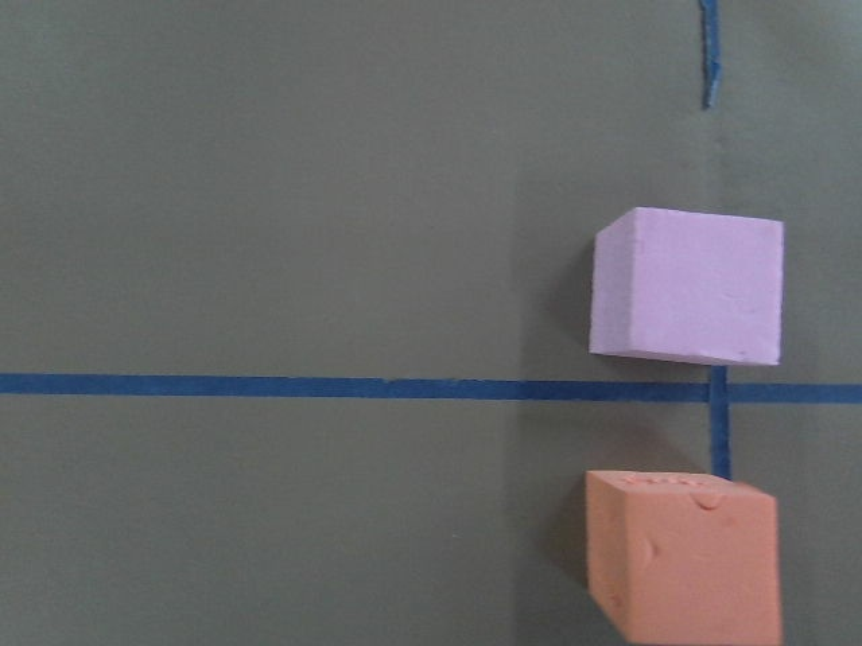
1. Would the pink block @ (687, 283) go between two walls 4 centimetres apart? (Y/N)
N
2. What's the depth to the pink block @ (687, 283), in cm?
Approximately 25.4 centimetres
